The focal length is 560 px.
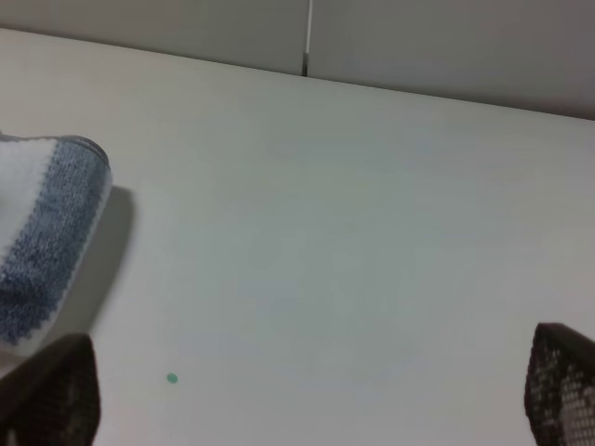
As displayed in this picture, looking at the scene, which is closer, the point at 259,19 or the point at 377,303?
the point at 377,303

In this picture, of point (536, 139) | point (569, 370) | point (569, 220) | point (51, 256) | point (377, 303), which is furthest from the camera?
point (536, 139)

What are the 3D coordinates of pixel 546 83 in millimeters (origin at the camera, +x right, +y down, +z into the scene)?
(294, -168, 682)

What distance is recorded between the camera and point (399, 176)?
557 mm

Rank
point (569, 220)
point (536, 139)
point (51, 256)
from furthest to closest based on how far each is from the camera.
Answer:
point (536, 139) > point (569, 220) > point (51, 256)

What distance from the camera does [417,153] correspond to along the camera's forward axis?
58.4 centimetres

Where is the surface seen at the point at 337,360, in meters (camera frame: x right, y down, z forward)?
(0.027, 0.099, 0.411)

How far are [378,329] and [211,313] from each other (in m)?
0.128

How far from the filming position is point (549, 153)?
23.67 inches

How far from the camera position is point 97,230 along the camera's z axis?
18.83 inches

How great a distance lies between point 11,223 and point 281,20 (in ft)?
1.348

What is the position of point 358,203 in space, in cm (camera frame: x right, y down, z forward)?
(5.5, -2.0, 52.6)

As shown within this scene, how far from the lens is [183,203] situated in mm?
508

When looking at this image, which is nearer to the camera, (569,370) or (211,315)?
(569,370)

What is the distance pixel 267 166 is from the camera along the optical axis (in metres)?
0.551

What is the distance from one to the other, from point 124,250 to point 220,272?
0.083m

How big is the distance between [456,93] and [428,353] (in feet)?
1.308

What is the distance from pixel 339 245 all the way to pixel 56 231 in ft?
0.732

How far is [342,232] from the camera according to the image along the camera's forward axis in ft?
1.632

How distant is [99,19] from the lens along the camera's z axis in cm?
70.0

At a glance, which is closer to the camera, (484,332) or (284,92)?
(484,332)

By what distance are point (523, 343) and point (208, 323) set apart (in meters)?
0.239

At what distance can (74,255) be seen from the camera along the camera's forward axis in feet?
1.337
